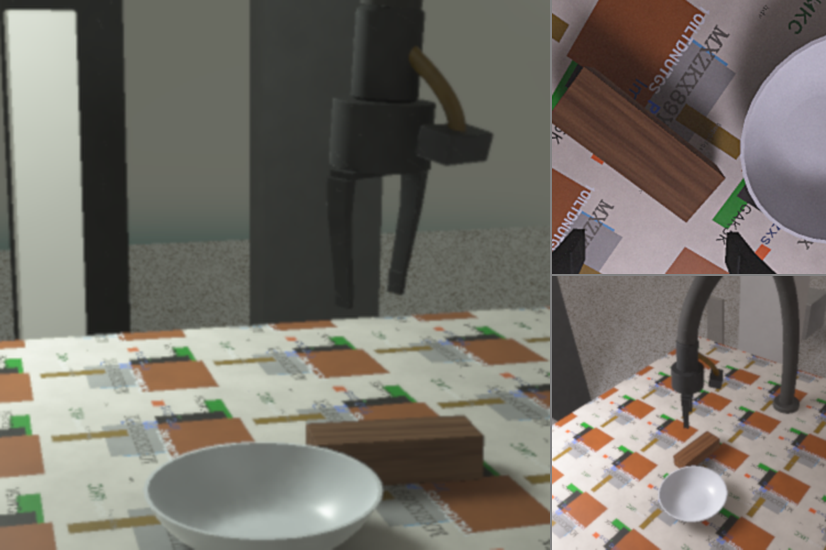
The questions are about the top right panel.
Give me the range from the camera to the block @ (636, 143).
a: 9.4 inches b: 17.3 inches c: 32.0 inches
a: 9.4 inches
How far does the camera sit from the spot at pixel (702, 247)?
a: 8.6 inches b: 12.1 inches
b: 12.1 inches
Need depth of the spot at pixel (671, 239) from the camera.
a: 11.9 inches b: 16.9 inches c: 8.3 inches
a: 11.9 inches
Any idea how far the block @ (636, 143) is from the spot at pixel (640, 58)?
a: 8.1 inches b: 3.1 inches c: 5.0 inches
b: 3.1 inches
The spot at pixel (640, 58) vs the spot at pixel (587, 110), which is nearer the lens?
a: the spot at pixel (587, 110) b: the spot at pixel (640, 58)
a: the spot at pixel (587, 110)
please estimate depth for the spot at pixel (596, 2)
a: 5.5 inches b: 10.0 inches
b: 10.0 inches
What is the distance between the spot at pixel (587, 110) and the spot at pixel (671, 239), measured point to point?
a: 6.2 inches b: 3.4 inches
a: 6.2 inches
